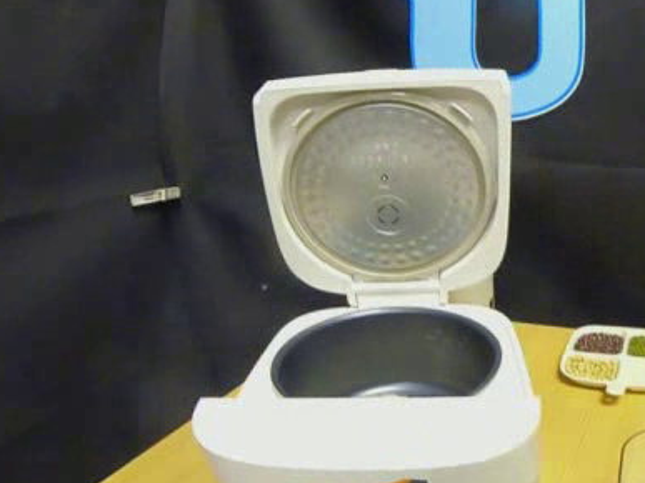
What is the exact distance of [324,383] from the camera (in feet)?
1.638

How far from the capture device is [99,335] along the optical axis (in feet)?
3.065

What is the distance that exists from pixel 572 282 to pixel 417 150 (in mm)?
437

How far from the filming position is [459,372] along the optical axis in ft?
1.557

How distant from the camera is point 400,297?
537 mm

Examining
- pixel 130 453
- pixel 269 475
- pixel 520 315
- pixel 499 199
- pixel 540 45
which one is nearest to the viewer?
pixel 269 475

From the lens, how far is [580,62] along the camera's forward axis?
2.190ft

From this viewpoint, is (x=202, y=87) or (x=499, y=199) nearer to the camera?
(x=499, y=199)

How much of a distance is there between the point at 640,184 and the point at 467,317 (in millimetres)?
405

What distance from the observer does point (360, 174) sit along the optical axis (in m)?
0.507

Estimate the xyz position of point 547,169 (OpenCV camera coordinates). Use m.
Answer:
(0.331, -0.126, 0.737)

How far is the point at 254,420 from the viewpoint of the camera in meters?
0.313

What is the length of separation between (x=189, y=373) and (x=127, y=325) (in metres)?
0.186

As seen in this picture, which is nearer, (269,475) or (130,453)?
(269,475)

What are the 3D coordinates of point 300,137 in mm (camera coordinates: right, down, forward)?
(-25, -108, 497)

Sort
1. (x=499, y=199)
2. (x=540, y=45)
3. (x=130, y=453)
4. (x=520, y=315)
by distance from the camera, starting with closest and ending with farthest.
(x=499, y=199)
(x=540, y=45)
(x=520, y=315)
(x=130, y=453)

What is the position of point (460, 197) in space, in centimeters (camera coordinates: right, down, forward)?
(13.0, -4.8, 49.1)

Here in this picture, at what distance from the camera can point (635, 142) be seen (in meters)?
0.651

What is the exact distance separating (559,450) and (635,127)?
0.520 metres

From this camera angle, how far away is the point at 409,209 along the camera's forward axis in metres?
0.511

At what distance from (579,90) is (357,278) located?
460mm

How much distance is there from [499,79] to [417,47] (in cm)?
41.9

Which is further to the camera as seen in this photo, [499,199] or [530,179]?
[530,179]
